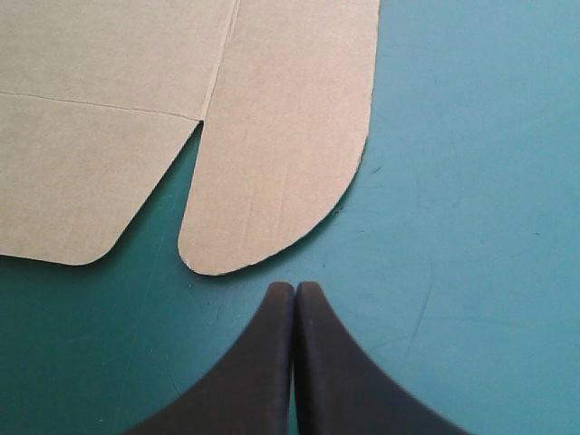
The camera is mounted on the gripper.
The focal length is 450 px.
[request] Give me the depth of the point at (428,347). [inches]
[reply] Seen from the camera, the point at (428,347) lies at a depth of 8.3 inches.
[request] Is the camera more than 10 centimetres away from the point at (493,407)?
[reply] yes
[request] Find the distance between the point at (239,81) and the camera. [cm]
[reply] From the lens, the point at (239,81) is about 27.4 centimetres away.
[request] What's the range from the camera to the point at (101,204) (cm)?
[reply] The point at (101,204) lies at roughly 24.3 centimetres from the camera.
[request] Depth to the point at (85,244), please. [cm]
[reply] Relative to the camera, the point at (85,244) sits at a depth of 23.5 centimetres.
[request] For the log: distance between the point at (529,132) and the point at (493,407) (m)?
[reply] The vector from the point at (529,132) to the point at (493,407) has a length of 0.147 metres.
